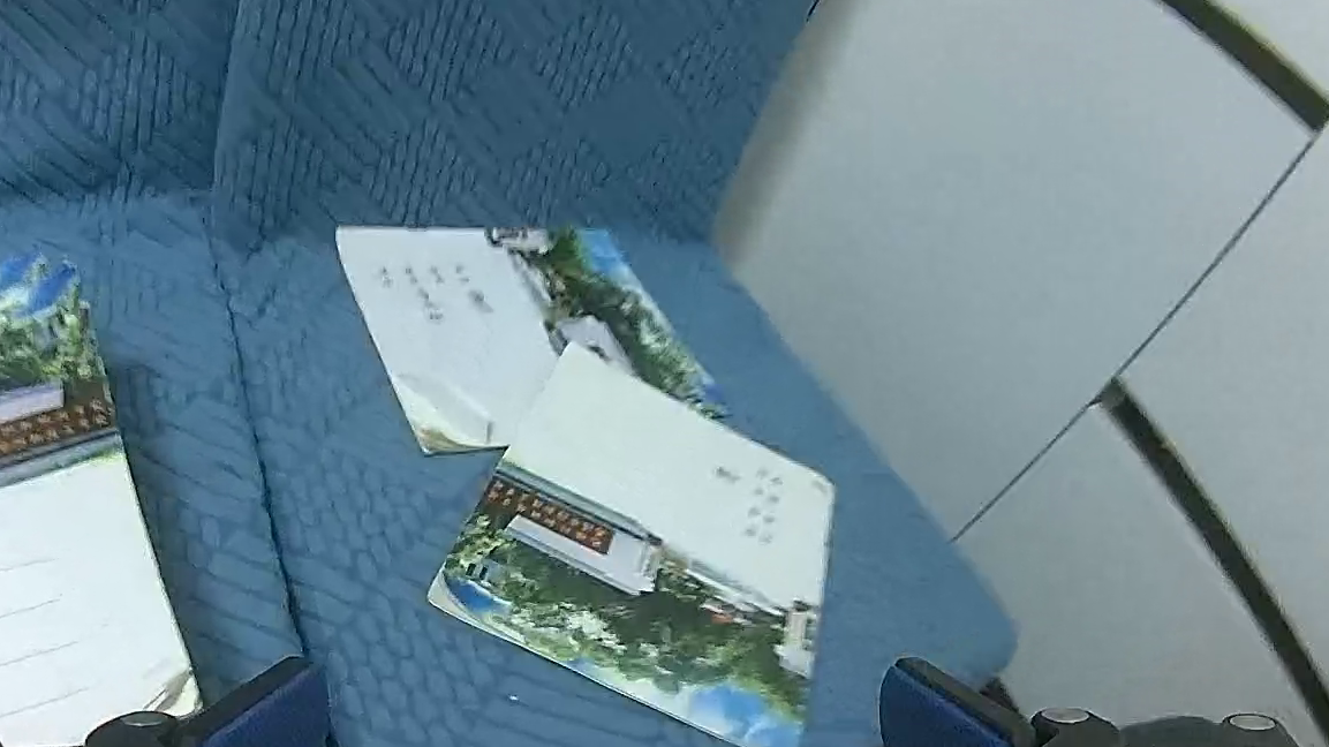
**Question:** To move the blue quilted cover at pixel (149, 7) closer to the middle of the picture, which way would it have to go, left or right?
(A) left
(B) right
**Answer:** (B)

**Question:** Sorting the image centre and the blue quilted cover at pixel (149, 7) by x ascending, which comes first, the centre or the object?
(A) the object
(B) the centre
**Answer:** (A)

